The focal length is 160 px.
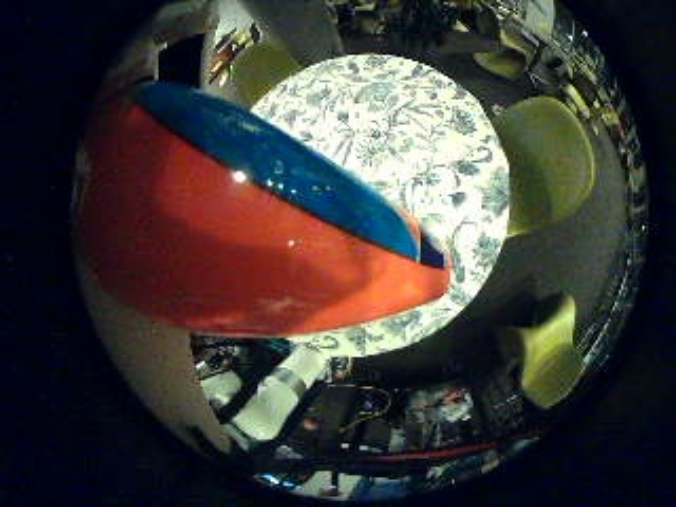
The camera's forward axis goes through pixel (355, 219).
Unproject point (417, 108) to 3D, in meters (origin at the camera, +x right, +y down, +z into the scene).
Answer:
(0.143, -0.259, 0.340)

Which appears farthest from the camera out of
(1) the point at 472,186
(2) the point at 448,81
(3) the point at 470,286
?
(2) the point at 448,81

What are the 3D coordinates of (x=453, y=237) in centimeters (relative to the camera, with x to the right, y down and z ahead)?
(18.6, 5.1, 28.8)

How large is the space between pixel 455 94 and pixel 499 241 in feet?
1.274

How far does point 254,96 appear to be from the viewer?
886 mm

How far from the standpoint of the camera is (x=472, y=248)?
276mm

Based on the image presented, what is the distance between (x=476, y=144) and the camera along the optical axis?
0.978ft

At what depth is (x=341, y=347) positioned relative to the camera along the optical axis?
303 mm

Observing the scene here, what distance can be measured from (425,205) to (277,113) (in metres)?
0.546

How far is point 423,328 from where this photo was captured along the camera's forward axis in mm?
273

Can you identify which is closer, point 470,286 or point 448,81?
point 470,286

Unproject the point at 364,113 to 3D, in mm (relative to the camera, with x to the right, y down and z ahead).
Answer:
(11, -259, 372)

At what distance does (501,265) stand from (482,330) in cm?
31.7

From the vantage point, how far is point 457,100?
318mm

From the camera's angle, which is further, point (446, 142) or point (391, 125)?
point (391, 125)

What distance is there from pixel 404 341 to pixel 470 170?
39.8cm

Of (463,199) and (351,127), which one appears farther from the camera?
(351,127)

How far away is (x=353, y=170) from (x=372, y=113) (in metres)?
0.166

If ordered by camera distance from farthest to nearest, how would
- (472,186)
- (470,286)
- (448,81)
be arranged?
(448,81) → (472,186) → (470,286)

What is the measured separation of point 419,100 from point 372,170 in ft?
0.761

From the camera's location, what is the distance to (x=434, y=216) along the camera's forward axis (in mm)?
302

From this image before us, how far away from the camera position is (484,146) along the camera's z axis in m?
0.292

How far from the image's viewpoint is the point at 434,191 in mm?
308
